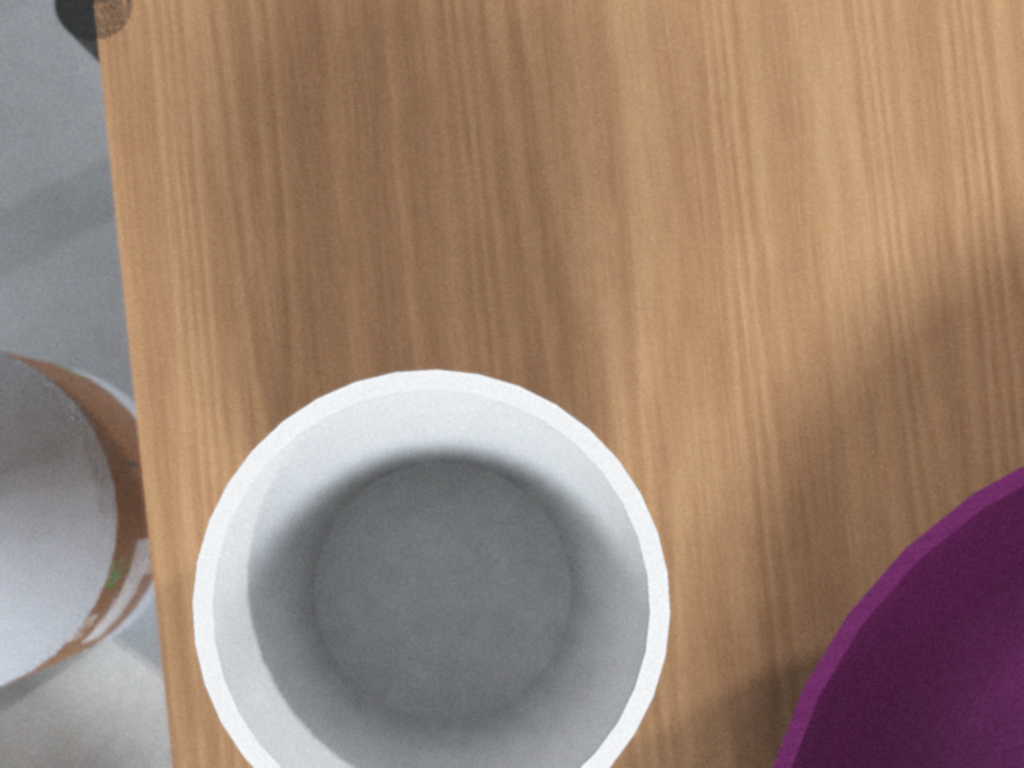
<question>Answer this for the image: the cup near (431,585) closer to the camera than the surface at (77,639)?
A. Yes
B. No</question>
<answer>A.</answer>
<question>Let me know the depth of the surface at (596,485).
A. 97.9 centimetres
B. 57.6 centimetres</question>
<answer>B.</answer>
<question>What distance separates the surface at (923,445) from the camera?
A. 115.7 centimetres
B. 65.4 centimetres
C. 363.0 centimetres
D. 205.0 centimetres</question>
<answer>B.</answer>
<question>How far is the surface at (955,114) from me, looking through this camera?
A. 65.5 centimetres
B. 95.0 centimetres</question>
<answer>A.</answer>
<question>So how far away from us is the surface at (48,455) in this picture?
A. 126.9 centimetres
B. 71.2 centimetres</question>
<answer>B.</answer>
